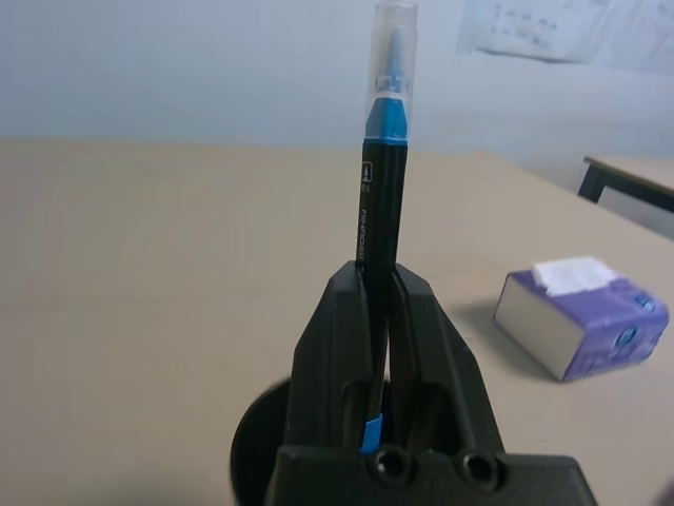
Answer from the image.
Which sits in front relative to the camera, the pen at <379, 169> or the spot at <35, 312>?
The pen at <379, 169> is closest.
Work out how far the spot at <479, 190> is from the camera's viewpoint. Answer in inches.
Estimated at 30.2 inches.
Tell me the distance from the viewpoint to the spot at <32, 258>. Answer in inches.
Approximately 17.4 inches.
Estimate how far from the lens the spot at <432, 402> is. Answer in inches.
Around 3.2 inches.
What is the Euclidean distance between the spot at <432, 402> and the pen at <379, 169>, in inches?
~2.5 inches
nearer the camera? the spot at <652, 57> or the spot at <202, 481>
The spot at <202, 481> is closest.
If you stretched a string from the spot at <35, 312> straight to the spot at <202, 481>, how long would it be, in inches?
Around 9.4 inches.
